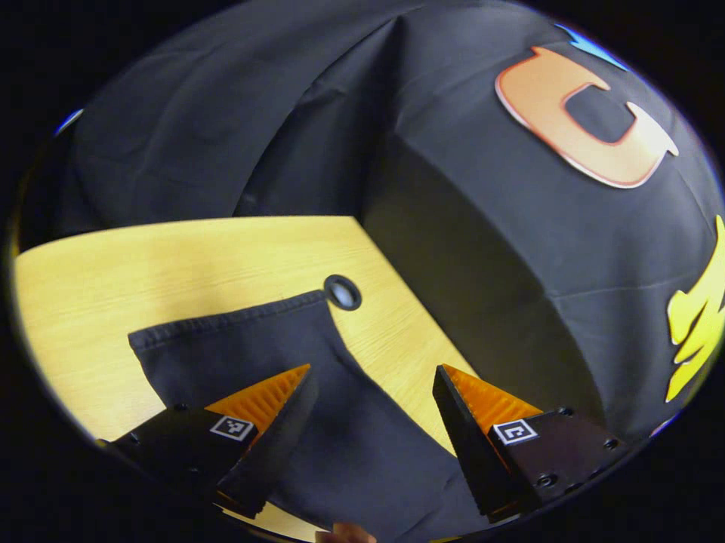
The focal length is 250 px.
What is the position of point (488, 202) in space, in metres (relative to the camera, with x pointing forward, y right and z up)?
(0.256, 0.153, 0.098)

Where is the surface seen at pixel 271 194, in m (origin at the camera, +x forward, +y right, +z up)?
(0.491, -0.207, 0.197)

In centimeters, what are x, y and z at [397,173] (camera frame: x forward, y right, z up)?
(32.9, 4.9, 16.5)

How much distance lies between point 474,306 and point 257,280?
0.914ft

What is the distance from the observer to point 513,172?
0.230 meters

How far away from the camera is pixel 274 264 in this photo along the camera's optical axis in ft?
0.843

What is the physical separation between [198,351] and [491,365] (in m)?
0.374

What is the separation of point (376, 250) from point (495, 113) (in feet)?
1.042

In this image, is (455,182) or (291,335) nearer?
(291,335)

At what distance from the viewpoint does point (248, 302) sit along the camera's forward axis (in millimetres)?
203

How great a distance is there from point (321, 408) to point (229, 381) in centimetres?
7.6

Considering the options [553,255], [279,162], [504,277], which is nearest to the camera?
[553,255]

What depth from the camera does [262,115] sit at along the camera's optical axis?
0.348m

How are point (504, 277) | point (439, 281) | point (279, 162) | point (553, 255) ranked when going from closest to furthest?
1. point (553, 255)
2. point (504, 277)
3. point (439, 281)
4. point (279, 162)

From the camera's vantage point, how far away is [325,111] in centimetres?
36.4

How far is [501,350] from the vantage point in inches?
11.49

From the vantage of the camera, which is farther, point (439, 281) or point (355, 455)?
point (439, 281)

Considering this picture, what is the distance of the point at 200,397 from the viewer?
0.368ft

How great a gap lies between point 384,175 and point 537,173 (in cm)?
22.5

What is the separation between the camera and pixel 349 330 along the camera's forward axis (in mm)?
253

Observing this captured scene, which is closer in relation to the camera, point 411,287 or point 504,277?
point 504,277

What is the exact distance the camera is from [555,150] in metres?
0.190

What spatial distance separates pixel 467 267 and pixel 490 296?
0.054 m
